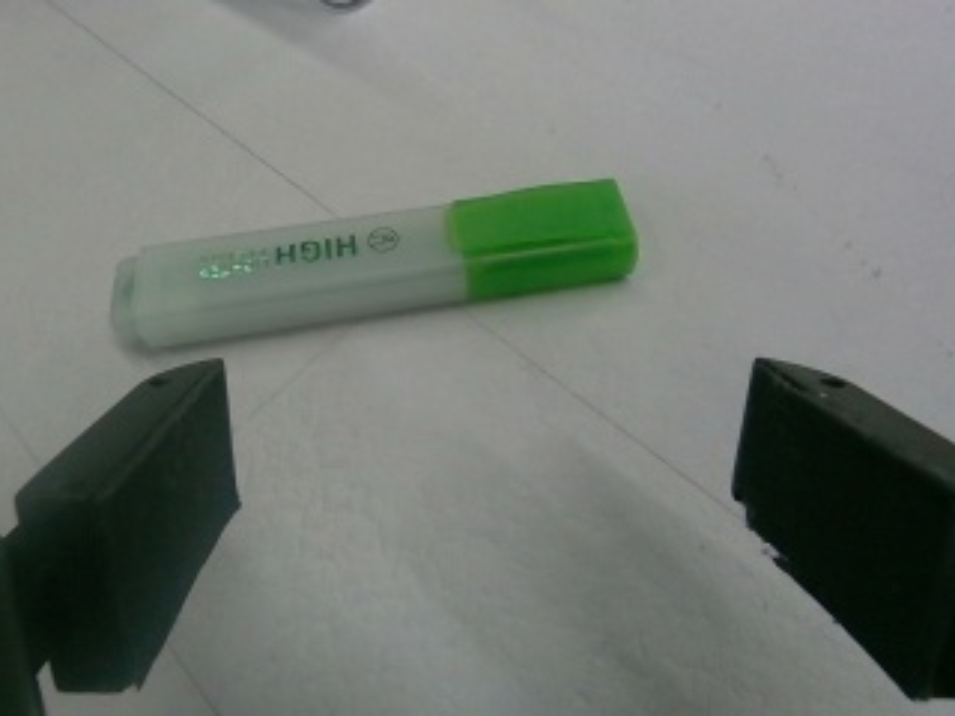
Grasp planning: width of the highlighter at (374, 269) in mm?
24 mm
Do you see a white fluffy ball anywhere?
No
